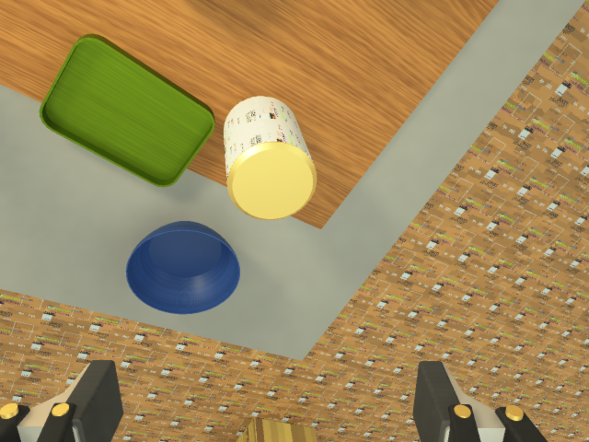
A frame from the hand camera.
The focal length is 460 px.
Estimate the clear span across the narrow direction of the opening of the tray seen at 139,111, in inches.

Approx. 3.7 inches.

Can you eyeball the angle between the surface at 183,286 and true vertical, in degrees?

Approx. 30°.

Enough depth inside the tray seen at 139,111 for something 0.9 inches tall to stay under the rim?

No.

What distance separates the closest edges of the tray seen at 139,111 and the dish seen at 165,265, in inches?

Approx. 1.6 inches.

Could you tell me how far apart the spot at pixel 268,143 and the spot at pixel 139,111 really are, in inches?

Approx. 6.0 inches.

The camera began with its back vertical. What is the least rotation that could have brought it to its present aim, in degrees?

Approx. 54°.

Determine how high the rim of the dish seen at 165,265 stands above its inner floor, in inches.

Approx. 1.7 inches.

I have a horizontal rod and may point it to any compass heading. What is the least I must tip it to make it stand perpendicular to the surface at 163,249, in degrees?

Approx. 90°.

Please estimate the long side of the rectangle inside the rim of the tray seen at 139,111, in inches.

Approx. 5.2 inches.

